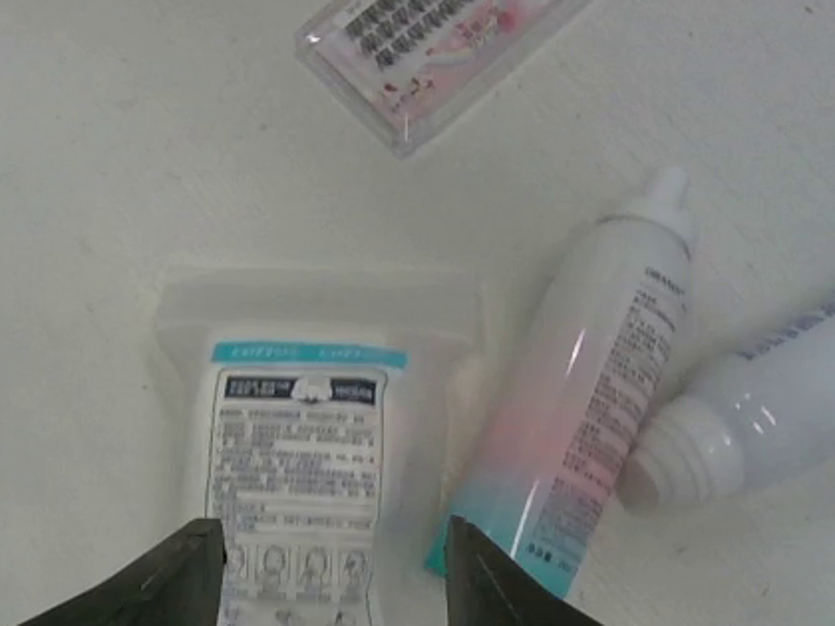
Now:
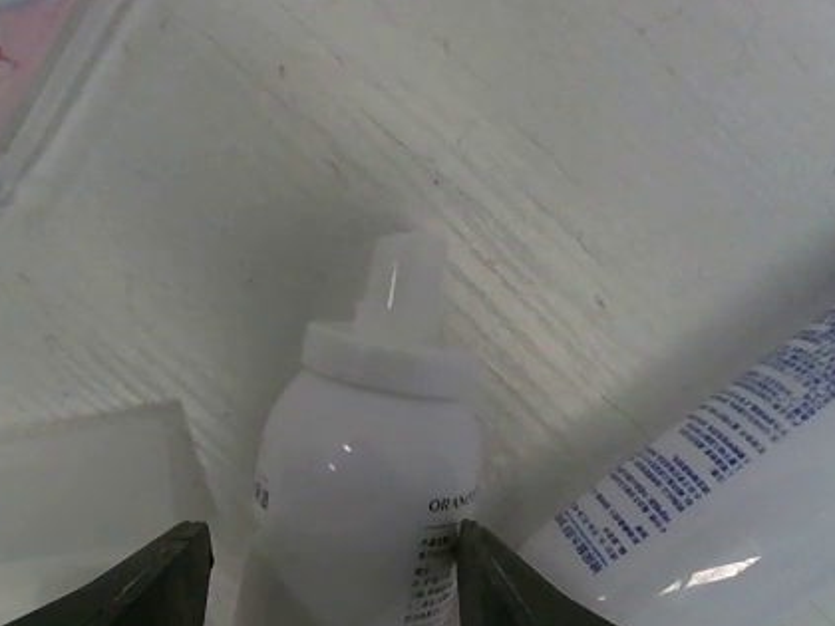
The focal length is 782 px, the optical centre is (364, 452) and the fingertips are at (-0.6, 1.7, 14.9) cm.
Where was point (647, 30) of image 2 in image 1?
[783, 128]
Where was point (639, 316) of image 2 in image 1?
[772, 276]
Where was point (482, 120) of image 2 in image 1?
[686, 157]
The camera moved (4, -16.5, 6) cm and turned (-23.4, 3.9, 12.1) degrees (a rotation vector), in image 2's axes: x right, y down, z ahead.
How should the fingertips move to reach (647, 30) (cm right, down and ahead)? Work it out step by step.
In image 1: (783, 128)
Lens distortion: small
Without the rotation = (783, 128) rotated by (23.4, -3.9, -12.1) degrees = (709, -445)
Disparity in y = -445 - 30 = -475 px
Pixels from centre = -445 - 452 = -897 px
Depth = (focal length * move down - pixels from centre * move ahead) / disparity = (782 * (-16.5) - (-897) * 6) / (-475) = (-12903 - (-5382)) / (-475) = -7521 / (-475) = 15.8 cm
Right of the camera = (x - centre x) * depth / focal length = (647 - 364) * 15.8 / 782 = 5.7 cm
Down from the camera = (y - centre y) * depth / focal length = (30 - 452) * 15.8 / 782 = -8.5 cm
From the fingertips = (right, down, depth) - fingertips = (5.7, -8.5, 15.8) - (-0.6, 1.7, 14.9) = (6.3, -10.2, 0.9) cm
Is that point where the fingertips would close? no
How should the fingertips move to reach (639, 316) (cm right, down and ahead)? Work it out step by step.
In image 1: (772, 276)
Lens distortion: small
Without the rotation = (772, 276) rotated by (23.4, -3.9, -12.1) degrees = (699, -203)
Disparity in y = -203 - 316 = -519 px
Pixels from centre = -203 - 452 = -655 px
Depth = (focal length * move down - pixels from centre * move ahead) / disparity = (782 * (-16.5) - (-655) * 6) / (-519) = (-12903 - (-3930)) / (-519) = -8973 / (-519) = 17.3 cm
Right of the camera = (x - centre x) * depth / focal length = (639 - 364) * 17.3 / 782 = 6.1 cm
Down from the camera = (y - centre y) * depth / focal length = (316 - 452) * 17.3 / 782 = -3.0 cm
From the fingertips = (right, down, depth) - fingertips = (6.1, -3.0, 17.3) - (-0.6, 1.7, 14.9) = (6.7, -4.7, 2.4) cm
Is that point where the fingertips would close? no
